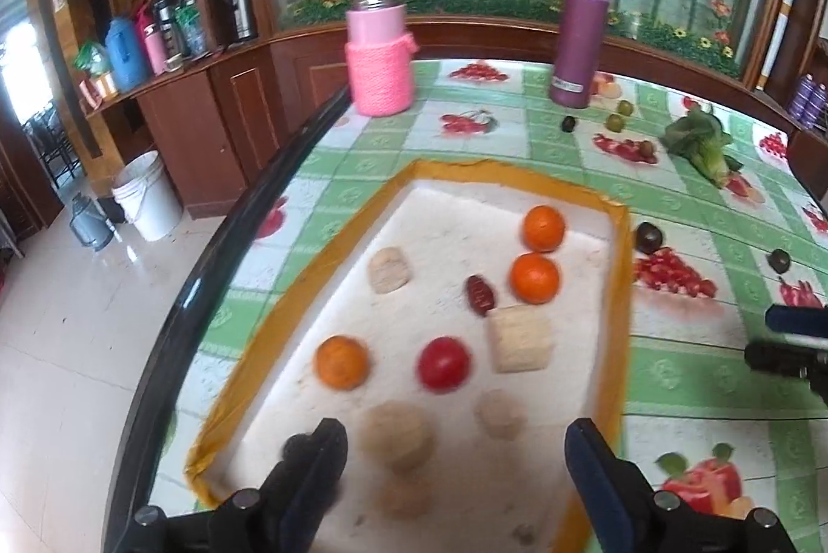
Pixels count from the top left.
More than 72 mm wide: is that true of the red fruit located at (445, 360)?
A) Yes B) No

B) No

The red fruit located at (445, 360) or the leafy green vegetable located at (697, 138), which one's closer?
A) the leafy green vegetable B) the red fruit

B) the red fruit

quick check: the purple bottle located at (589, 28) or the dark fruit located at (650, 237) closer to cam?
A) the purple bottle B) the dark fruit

B) the dark fruit

